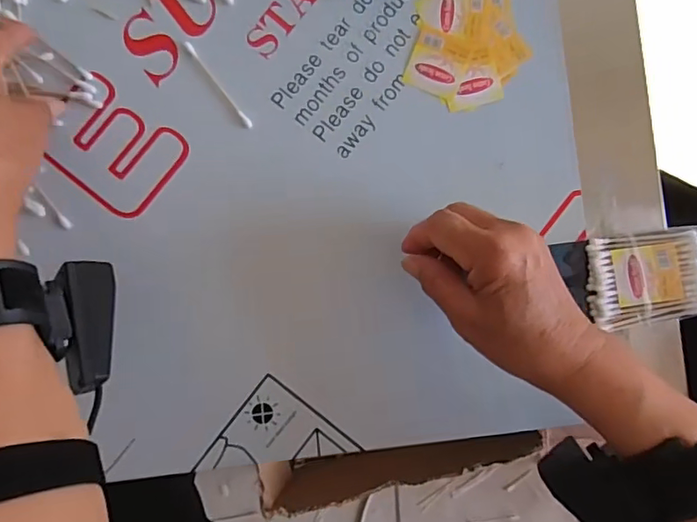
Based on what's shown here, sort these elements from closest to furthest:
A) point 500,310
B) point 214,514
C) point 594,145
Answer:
point 500,310, point 594,145, point 214,514

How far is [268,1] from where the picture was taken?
0.371 metres

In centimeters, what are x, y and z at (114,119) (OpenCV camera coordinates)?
(-15.9, -9.9, 37.8)

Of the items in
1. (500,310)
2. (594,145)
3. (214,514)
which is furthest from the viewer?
(214,514)

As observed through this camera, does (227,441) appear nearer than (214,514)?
Yes

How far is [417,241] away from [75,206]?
23.4cm

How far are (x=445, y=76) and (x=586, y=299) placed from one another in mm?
184

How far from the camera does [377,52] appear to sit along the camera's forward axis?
14.48 inches

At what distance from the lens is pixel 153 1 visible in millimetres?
374

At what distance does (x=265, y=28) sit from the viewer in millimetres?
371

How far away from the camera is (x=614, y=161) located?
359mm

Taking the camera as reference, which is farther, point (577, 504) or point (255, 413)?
point (255, 413)

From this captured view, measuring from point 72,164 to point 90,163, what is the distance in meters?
0.012

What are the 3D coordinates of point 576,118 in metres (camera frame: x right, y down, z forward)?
(0.161, -0.101, 0.363)

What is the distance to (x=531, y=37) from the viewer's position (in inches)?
14.30

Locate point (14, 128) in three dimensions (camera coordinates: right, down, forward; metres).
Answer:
(-0.182, -0.074, 0.307)

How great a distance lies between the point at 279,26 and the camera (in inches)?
14.60

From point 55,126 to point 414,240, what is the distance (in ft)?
0.841

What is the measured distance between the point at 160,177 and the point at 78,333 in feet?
0.403

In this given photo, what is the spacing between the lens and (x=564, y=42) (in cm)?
36.4

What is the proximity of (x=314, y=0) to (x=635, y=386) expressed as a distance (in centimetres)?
31.7

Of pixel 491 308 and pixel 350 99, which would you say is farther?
pixel 350 99

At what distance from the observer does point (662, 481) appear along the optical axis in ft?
0.889
